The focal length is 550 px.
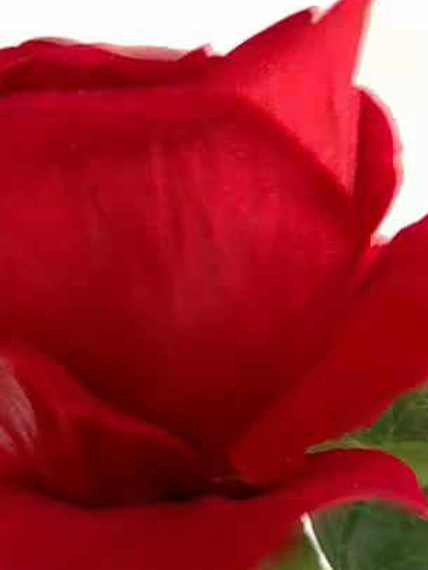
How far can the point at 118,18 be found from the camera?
0.806 ft

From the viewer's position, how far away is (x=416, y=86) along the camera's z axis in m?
0.377

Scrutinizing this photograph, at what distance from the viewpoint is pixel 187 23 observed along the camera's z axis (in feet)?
0.876

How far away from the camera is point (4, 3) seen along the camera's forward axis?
0.216m

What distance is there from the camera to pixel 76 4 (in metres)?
0.233

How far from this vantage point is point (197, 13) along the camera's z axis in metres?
0.271

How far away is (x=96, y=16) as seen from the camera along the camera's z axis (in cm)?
23.9

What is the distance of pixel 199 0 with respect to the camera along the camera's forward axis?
0.272 meters

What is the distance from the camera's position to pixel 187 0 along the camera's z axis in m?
0.268
